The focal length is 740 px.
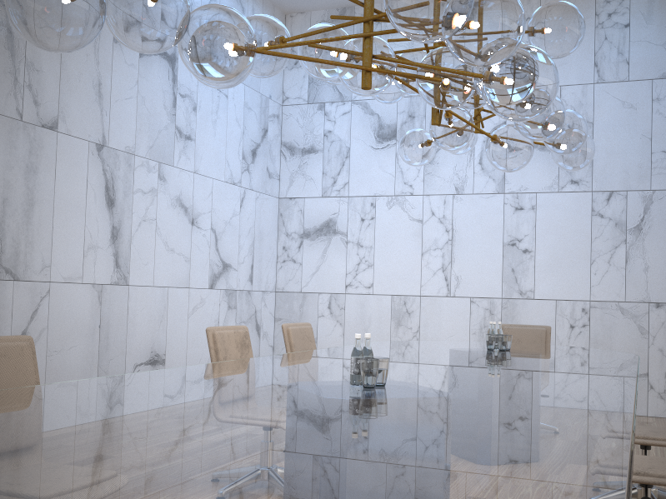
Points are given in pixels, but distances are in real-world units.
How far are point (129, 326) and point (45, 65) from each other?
2458 millimetres

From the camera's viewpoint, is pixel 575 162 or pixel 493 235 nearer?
pixel 575 162

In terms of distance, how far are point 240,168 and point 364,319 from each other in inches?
95.3

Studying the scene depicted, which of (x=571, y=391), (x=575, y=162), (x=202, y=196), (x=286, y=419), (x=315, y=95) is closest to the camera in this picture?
(x=286, y=419)

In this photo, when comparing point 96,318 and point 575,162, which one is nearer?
point 575,162

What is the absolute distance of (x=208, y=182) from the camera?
835 cm

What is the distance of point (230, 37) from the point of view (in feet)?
8.64

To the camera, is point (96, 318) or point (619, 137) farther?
point (619, 137)

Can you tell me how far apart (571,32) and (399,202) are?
5689 mm

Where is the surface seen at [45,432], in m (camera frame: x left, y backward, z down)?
(0.72, -1.87, 0.46)

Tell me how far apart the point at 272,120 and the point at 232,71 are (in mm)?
7131

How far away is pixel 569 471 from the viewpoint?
62.0 inches

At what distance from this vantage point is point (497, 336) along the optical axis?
18.5 ft

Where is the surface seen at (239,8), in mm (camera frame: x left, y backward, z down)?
(1113, -8967, -2880)

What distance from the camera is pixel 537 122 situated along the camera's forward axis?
13.1 ft

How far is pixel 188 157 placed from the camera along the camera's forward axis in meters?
8.00

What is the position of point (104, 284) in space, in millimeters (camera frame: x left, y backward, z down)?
(2076, -6808, 320)

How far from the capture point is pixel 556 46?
3.63 m

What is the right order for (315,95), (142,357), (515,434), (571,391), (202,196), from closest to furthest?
1. (515,434)
2. (571,391)
3. (142,357)
4. (202,196)
5. (315,95)

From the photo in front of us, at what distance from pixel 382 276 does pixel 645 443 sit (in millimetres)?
5350

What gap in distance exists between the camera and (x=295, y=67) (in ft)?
32.7

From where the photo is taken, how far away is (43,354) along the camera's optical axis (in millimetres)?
6107

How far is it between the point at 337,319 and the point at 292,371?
5917 millimetres
